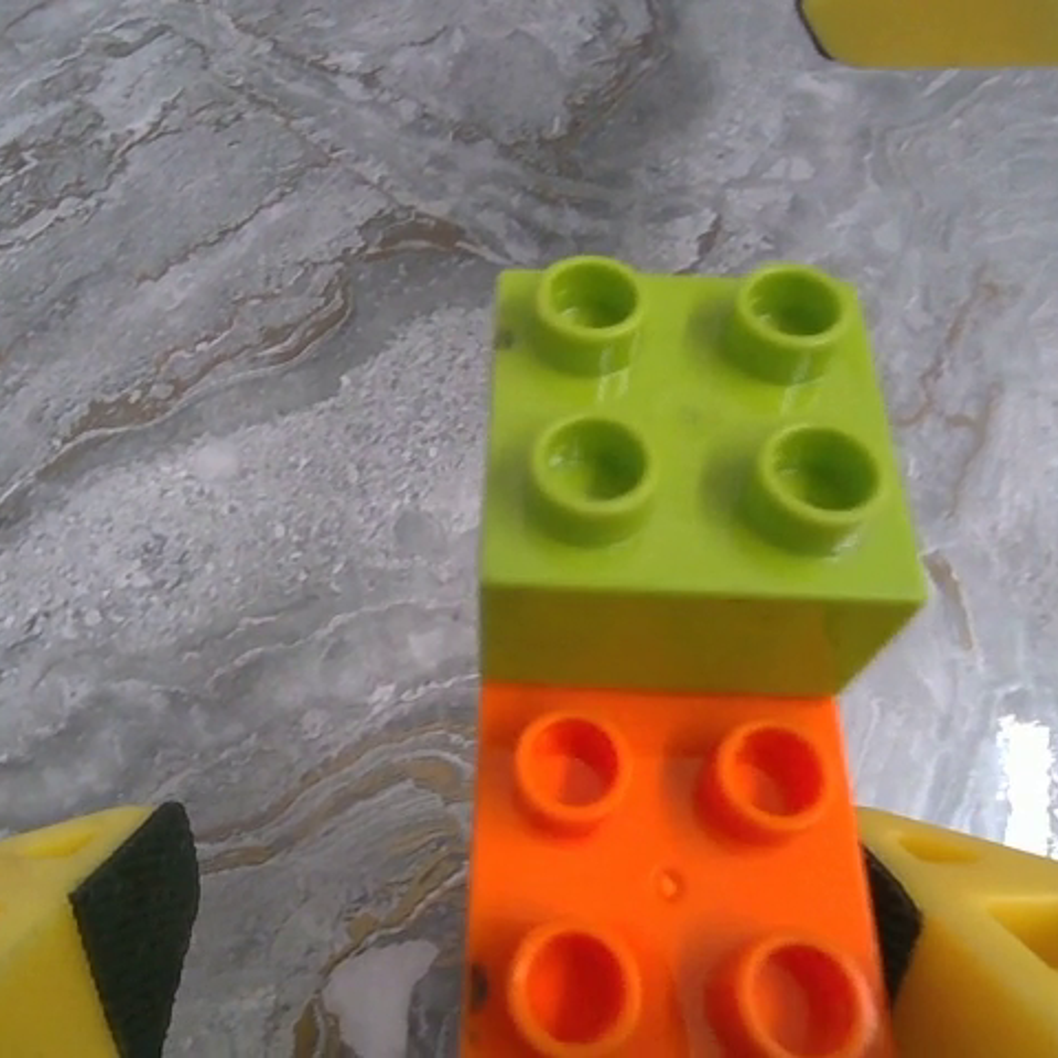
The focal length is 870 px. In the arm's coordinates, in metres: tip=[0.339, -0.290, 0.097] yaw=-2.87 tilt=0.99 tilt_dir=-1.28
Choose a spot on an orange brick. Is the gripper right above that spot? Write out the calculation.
Orange brick: at (673, 904)
Where the gripper would land: (492, 855)
Offset right in the picture ≈ 0.014 m
Offset up in the picture ≈ -0.009 m
Picture right, in the arm's axes = (cos(yaw), sin(yaw)) = (cos(-2.87), sin(-2.87)) = (-0.963, -0.268)
Picture up, in the arm's axes = (-sin(yaw), cos(yaw)) = (0.268, -0.963)
Move = offset right · picture right + offset up · picture up = 0.014 · (-0.963, -0.268) + (-0.009) · (0.268, -0.963) = (-0.016, 0.005) m
New position = tip + move = (0.339, -0.290) + (-0.016, 0.005) = (0.323, -0.285) m
Length of the move = √((-0.016)² + 0.005²) = 0.017 m
Lined up (within 0.02 m)? 0.017 < 0.02, so yes
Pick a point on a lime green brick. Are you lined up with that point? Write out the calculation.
Lime green brick: at (697, 519)
Where the gripper would land: (492, 855)
Offset right in the picture ≈ 0.016 m
Offset up in the picture ≈ 0.015 m
Picture right, in the arm's axes = (cos(yaw), sin(yaw)) = (cos(-2.87), sin(-2.87)) = (-0.963, -0.268)
Picture up, in the arm's axes = (-sin(yaw), cos(yaw)) = (0.268, -0.963)
Move = offset right · picture right + offset up · picture up = 0.016 · (-0.963, -0.268) + 0.015 · (0.268, -0.963) = (-0.011, -0.019) m
New position = tip + move = (0.339, -0.290) + (-0.011, -0.019) = (0.328, -0.309) m
Length of the move = √((-0.011)² + (-0.019)²) = 0.022 m
Lined up (within 0.02 m)? 0.022 ≥ 0.02, so no
